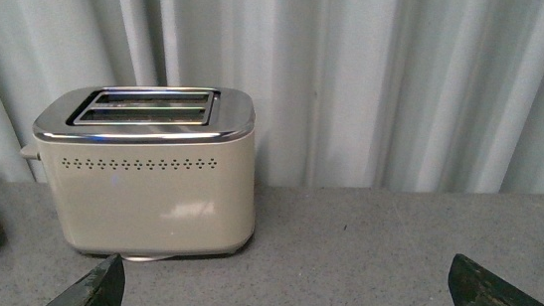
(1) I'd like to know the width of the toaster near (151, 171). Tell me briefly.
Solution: To fit around the toaster near (151, 171), the fingers should spread 0.235 metres.
